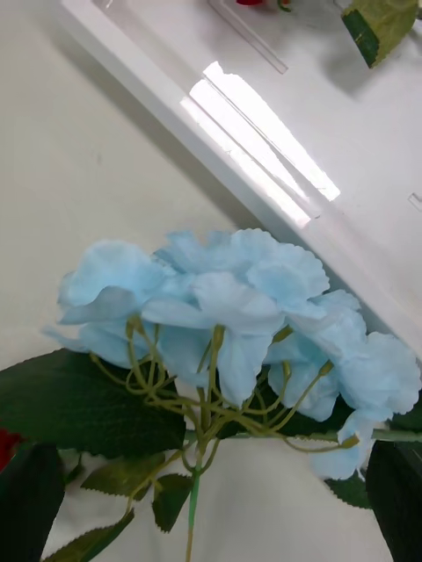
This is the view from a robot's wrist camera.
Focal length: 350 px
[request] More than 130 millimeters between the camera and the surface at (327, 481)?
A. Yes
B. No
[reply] A
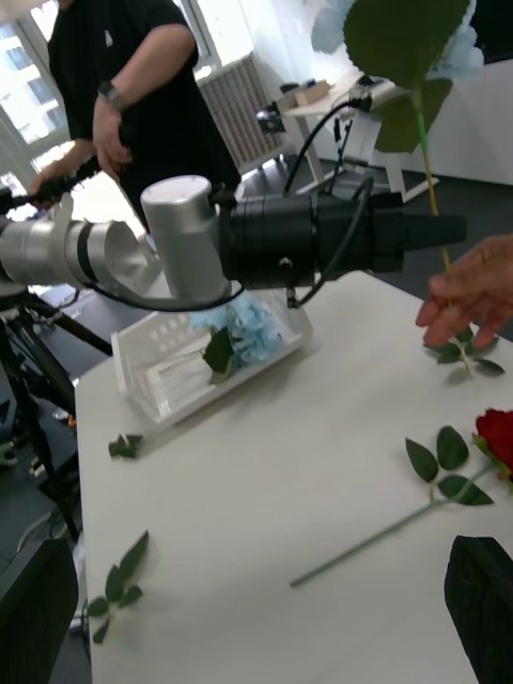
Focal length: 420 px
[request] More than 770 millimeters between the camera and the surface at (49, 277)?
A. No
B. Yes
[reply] A
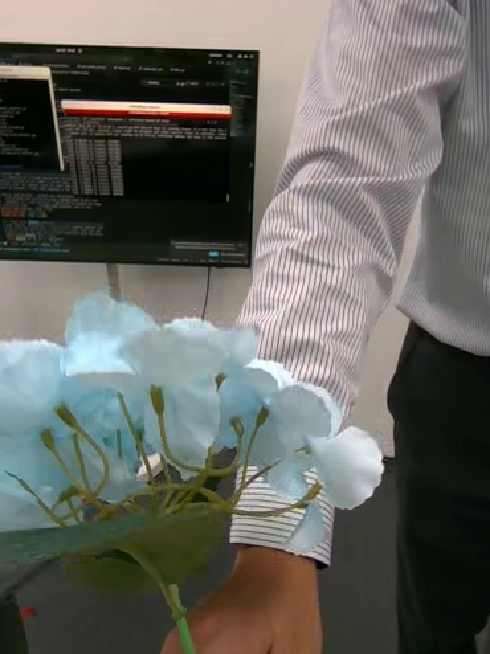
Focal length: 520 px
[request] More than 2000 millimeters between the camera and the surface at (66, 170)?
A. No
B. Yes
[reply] A
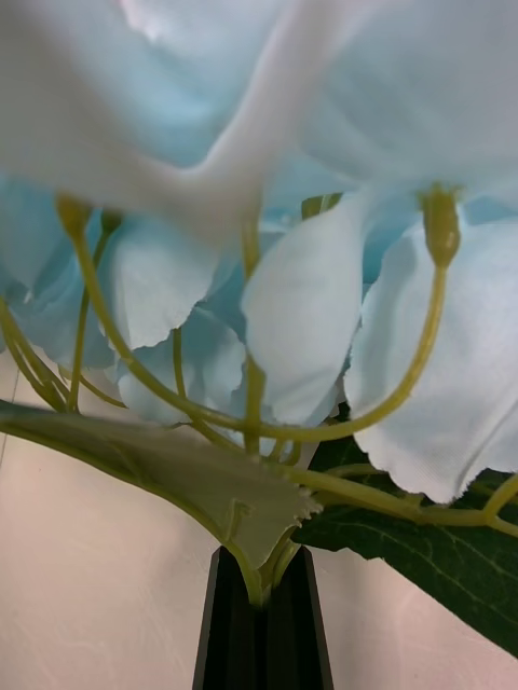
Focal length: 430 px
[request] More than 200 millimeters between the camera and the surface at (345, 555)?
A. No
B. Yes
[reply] A
